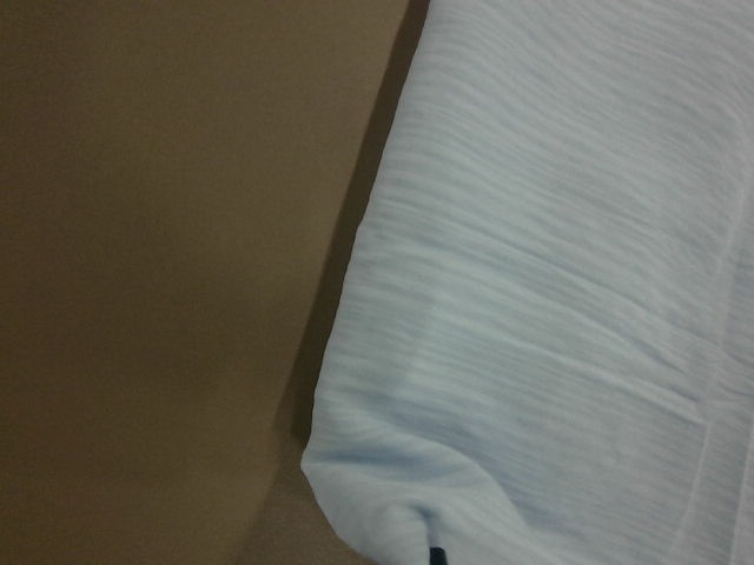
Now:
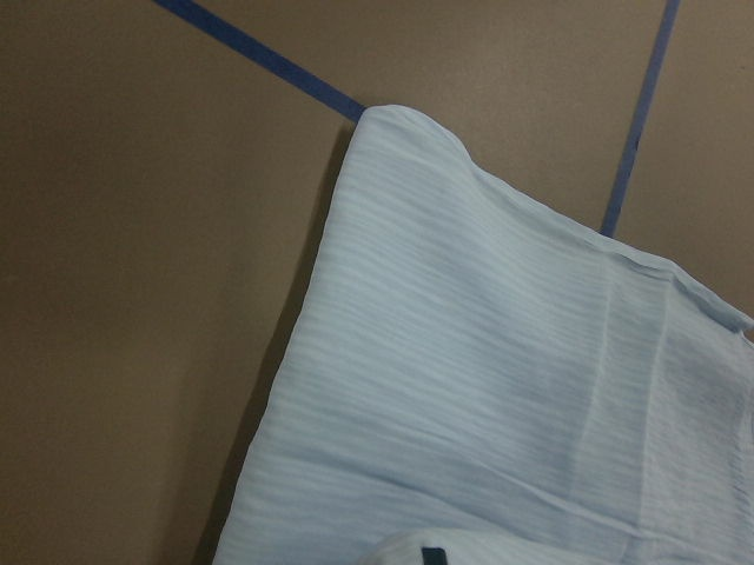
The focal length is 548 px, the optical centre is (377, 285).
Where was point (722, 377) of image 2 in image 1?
out of view
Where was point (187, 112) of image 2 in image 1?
out of view
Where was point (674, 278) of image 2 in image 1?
out of view
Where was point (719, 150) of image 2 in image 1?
out of view
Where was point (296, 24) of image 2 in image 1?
out of view
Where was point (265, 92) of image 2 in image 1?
out of view
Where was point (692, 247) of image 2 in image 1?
out of view
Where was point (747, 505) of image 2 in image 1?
out of view
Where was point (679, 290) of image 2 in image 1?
out of view
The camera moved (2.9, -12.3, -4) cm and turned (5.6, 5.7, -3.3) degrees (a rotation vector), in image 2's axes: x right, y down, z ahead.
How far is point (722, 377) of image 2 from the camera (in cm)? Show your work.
In image 1: out of view, so can't triangulate
Depth by eye ≈ 32.5 cm
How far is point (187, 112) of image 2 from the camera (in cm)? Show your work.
In image 1: out of view, so can't triangulate
Depth by eye ≈ 23.0 cm
